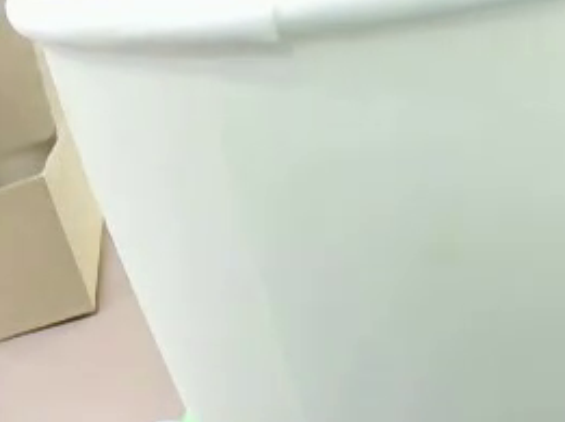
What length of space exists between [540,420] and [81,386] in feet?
1.21

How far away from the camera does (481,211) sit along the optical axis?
66 mm

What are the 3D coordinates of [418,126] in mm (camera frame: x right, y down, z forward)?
(10, -6, 59)

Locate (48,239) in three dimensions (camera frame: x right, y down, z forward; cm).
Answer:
(-14.1, 1.8, 46.1)

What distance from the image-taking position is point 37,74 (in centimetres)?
52.0

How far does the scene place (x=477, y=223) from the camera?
0.07m

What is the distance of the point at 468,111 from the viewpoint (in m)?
0.06

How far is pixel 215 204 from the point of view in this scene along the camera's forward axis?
0.224 feet

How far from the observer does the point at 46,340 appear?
466 millimetres

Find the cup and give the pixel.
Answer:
(397, 239)

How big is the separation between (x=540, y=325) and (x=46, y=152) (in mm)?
518

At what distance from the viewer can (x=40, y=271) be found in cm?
46.7

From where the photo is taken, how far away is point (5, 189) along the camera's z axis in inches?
17.40
